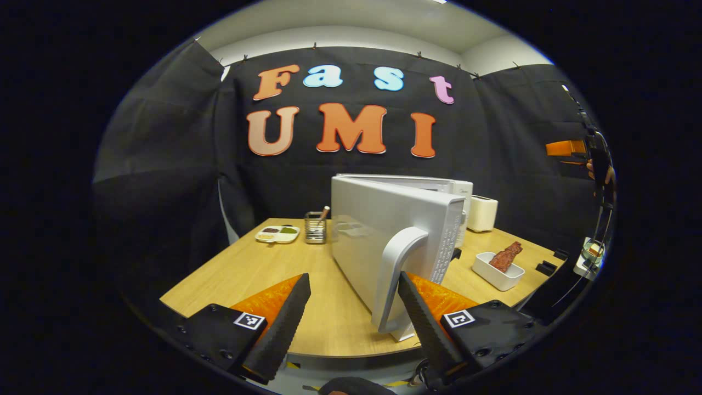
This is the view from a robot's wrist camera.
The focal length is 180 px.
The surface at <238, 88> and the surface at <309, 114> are 63 cm apart.
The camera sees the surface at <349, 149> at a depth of 89 cm.
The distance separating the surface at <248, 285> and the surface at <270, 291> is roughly 30 cm.
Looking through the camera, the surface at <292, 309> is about 9 cm away.
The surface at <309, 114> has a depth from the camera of 84 cm.
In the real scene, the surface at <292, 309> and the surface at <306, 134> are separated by 93 cm, point to point.
